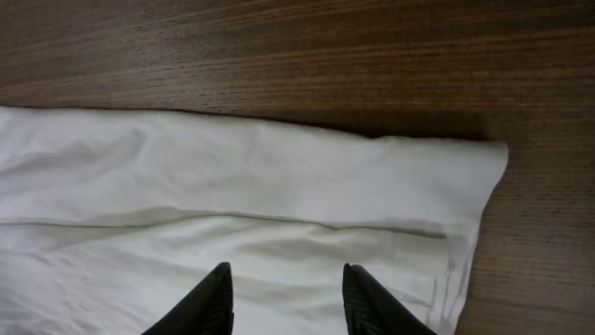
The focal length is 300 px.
How far ahead of the fingertips, along the gripper's axis, is the white fabric @ [150, 194]? Reply in plain English.
The along-axis distance from the fingertips to the white fabric @ [150, 194] works out to 118 mm.
Operator check: the white fabric @ [150, 194] left or right of TCP? Reply in plain English.
Relative to the end effector, the white fabric @ [150, 194] falls on the left.
